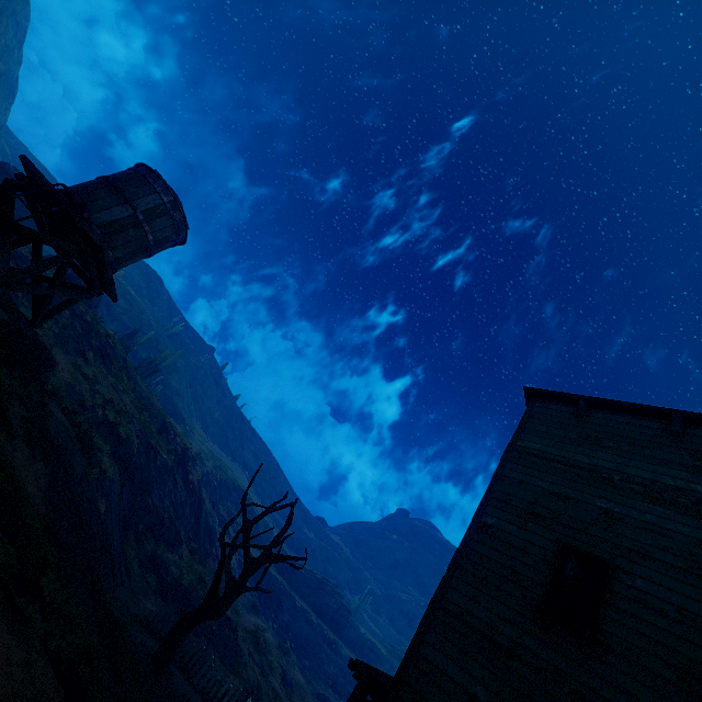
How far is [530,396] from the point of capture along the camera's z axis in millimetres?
10094

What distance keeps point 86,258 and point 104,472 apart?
998 centimetres

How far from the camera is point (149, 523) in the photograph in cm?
2002

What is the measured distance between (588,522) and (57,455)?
13164 millimetres

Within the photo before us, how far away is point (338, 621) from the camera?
4756 centimetres

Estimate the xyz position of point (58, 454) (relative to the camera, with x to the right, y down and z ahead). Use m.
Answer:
(-8.23, 2.92, 9.88)

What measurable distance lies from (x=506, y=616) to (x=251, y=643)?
889 inches

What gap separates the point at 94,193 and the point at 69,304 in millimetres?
3319

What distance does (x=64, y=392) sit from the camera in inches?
603

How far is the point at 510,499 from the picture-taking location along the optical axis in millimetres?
7719

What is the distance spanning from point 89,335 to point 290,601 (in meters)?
38.6

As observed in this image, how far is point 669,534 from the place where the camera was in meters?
6.22

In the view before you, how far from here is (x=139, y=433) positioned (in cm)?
2228

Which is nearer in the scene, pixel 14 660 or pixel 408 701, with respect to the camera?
pixel 14 660

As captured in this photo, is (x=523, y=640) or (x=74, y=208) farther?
(x=74, y=208)

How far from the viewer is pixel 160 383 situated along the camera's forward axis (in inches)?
2064

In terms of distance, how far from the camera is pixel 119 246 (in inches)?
398

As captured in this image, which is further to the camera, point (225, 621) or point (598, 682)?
point (225, 621)

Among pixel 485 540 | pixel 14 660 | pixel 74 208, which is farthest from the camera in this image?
pixel 74 208

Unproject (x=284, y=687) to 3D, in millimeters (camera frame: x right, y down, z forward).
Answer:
(-4375, 22164, 23141)

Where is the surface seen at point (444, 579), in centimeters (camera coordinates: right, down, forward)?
(182, 444, 682)

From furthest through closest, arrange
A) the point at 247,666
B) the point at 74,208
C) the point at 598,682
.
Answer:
1. the point at 247,666
2. the point at 74,208
3. the point at 598,682

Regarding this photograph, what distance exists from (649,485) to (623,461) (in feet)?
2.17
